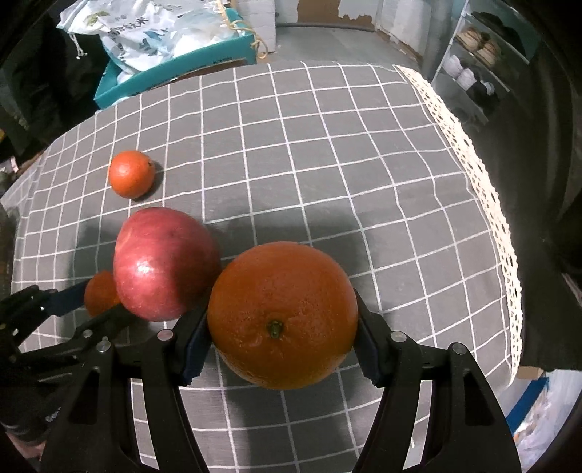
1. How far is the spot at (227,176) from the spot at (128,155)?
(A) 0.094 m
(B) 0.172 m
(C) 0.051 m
A
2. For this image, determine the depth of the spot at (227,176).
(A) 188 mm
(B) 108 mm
A
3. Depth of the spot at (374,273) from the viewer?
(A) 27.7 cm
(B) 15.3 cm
B
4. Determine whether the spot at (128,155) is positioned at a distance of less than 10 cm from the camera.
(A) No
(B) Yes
A
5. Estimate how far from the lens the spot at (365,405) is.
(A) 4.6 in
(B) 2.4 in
A
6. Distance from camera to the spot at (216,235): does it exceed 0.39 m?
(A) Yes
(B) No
B
